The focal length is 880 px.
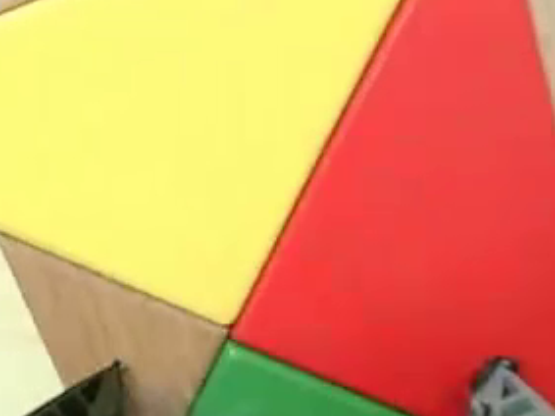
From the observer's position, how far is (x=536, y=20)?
0.383 feet

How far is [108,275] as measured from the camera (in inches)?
4.60

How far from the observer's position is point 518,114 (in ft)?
0.390

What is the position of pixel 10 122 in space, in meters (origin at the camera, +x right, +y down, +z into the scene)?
(-0.034, -0.011, 0.111)

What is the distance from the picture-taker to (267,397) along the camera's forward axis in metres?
0.123

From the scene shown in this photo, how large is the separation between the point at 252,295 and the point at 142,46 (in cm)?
3.6

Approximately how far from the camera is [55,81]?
110 mm

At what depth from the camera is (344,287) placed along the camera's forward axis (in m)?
0.121

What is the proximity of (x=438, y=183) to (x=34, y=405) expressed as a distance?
6.6 centimetres

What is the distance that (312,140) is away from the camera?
4.57 inches

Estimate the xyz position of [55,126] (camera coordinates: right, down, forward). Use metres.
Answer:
(-0.028, -0.010, 0.112)

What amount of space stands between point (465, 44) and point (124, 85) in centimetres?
4.3

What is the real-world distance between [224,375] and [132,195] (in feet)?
0.093

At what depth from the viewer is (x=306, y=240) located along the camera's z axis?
11.9cm

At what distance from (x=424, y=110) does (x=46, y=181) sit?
50 millimetres

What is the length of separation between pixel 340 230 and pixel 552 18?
0.037m

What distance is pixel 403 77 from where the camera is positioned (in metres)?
0.116

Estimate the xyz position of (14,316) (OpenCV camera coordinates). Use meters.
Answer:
(-0.038, 0.016, 0.125)
